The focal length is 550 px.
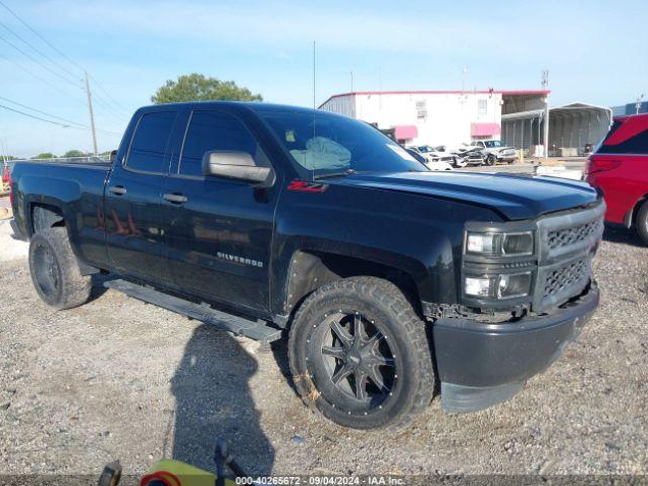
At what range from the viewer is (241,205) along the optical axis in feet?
11.5

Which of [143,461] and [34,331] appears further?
[34,331]

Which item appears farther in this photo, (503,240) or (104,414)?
(104,414)

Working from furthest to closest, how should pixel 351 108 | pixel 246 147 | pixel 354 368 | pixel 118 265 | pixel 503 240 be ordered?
pixel 351 108 → pixel 118 265 → pixel 246 147 → pixel 354 368 → pixel 503 240

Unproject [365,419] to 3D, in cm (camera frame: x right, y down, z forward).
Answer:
(23, 98, 305)

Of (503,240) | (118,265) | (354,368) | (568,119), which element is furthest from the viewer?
(568,119)

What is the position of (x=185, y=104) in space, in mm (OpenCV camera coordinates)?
(-1080, -1084, 4298)

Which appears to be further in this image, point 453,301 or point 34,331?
point 34,331

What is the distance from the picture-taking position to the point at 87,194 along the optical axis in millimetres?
4766

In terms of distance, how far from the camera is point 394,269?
3062mm

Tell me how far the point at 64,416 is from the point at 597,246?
11.5 feet

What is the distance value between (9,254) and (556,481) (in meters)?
8.34

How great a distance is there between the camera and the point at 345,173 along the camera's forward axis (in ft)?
11.8

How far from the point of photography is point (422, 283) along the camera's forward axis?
2.74 m

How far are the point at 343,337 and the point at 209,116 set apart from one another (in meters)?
1.96

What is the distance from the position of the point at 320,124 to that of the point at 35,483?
2.84 meters

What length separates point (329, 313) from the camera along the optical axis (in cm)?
314

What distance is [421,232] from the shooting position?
8.95ft

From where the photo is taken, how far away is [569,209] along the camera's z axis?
3.00 metres

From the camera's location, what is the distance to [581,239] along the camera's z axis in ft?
10.1

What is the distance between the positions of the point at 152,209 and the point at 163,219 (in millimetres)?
170

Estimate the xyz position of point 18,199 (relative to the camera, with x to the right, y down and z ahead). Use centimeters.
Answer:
(-313, -45, 563)

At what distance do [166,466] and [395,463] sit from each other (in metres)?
1.46
